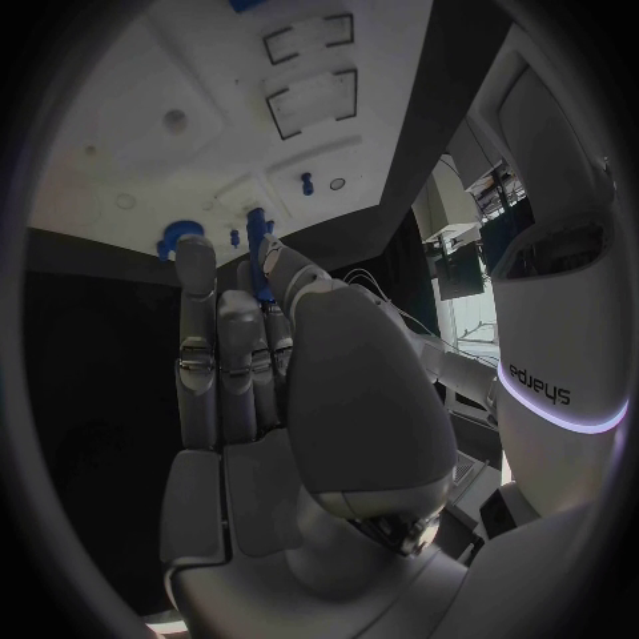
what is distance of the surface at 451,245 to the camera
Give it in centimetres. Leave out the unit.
194.9

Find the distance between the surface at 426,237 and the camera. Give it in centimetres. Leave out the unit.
140.4

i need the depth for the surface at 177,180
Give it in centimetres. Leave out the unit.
12.5

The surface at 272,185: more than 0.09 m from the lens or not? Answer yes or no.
yes

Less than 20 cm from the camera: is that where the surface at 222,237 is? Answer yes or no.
no

